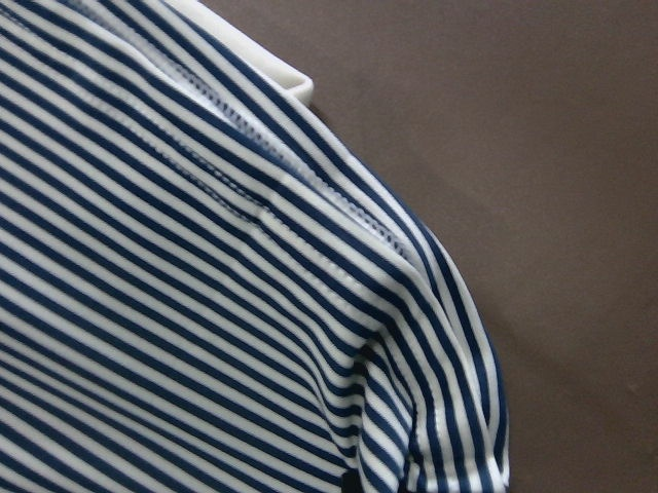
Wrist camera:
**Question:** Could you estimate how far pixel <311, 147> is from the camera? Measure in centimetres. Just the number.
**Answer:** 15.3

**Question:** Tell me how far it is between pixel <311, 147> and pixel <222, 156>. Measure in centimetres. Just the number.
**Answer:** 2.8

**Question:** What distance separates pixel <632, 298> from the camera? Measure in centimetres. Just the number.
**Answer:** 16.3

